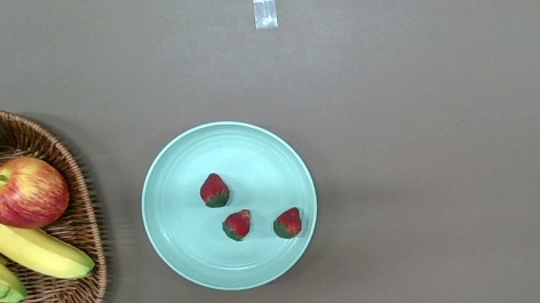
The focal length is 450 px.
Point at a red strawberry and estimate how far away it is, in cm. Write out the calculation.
Location: (215, 191)
Edge pixels: (206, 181), (223, 205)
Apparent span = √((223 − 206)² + (205 − 181)²) = 29 px
True span ≈ 3.3 cm
Depth = focal length × true span / apparent span = 450 × 3.3 / 29 = 51.2 cm
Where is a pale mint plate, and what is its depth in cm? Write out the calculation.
Location: (269, 180)
Edge pixels: (142, 206), (316, 206)
Apparent span = 316 − 142 = 174 px
True span ≈ 19.7 cm
Depth = focal length × true span / apparent span = 450 × 19.7 / 174 = 50.9 cm
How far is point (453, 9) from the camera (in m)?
0.502
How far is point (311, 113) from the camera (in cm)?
51.5
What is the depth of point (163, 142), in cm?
50.9
